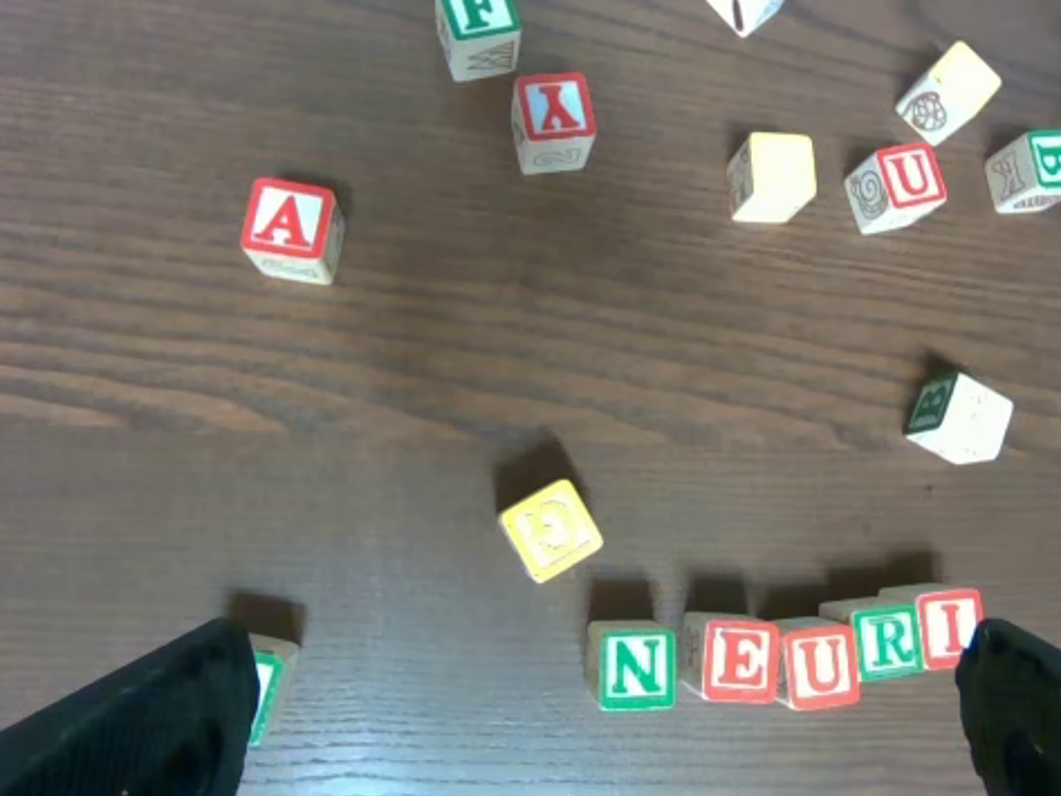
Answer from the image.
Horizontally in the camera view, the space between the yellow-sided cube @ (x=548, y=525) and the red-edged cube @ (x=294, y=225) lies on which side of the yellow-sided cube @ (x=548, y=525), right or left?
left
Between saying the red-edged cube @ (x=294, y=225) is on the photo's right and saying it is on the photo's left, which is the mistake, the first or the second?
the first
